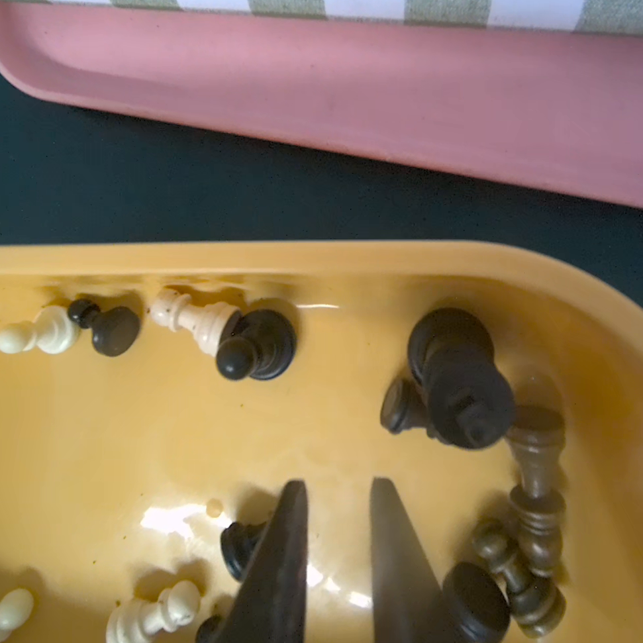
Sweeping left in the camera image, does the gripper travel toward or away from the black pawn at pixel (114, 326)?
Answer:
toward
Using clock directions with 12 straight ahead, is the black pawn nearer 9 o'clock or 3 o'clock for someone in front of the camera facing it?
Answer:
3 o'clock
